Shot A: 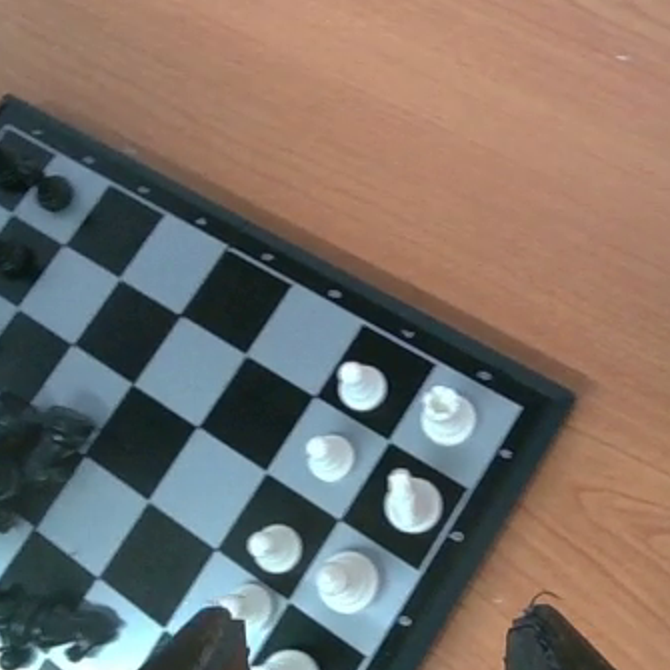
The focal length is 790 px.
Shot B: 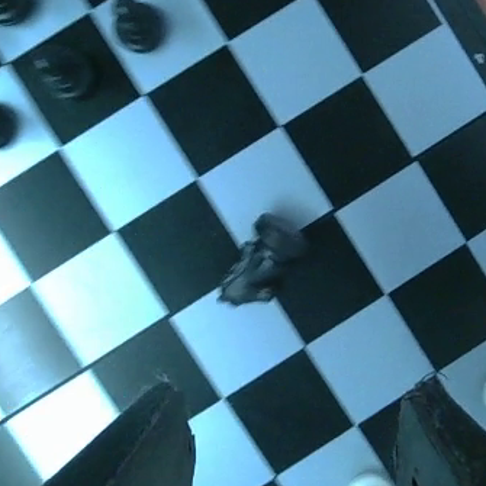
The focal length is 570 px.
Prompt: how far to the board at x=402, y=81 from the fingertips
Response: 123 millimetres.

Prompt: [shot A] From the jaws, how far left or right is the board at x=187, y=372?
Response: 71 millimetres to the left.

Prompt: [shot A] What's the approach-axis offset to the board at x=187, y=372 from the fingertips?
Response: 190 millimetres.

